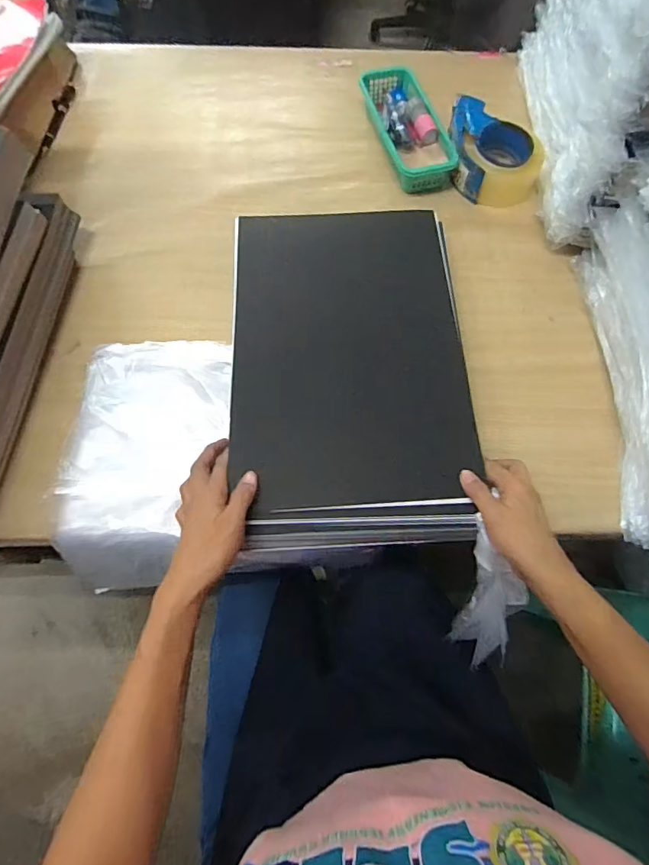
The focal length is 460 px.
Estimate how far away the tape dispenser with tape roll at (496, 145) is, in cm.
64.9
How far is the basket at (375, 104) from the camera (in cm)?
66.2
